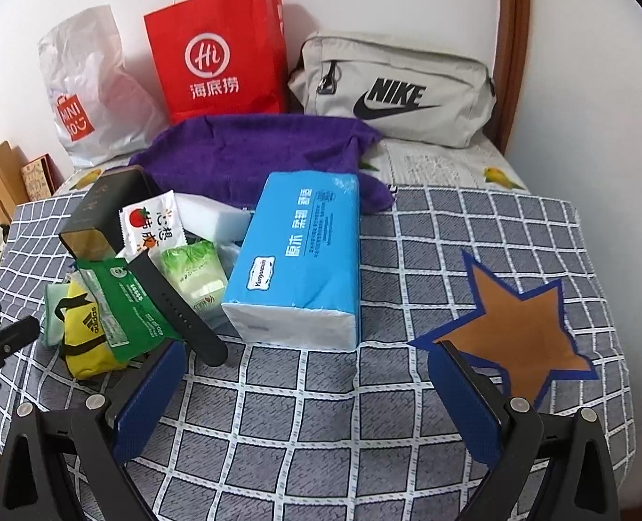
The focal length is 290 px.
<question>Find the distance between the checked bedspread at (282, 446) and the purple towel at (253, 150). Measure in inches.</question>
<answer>Best guess: 15.6 in.</answer>
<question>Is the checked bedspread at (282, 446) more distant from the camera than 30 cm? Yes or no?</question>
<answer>No</answer>
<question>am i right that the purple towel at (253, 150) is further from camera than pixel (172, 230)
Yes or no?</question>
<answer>Yes</answer>
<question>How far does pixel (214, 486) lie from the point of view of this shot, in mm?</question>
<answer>137 mm, roughly.</answer>
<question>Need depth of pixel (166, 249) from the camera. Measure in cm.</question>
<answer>It's 25.0 cm away.</answer>
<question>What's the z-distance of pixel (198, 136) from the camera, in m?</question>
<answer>About 0.455 m.</answer>
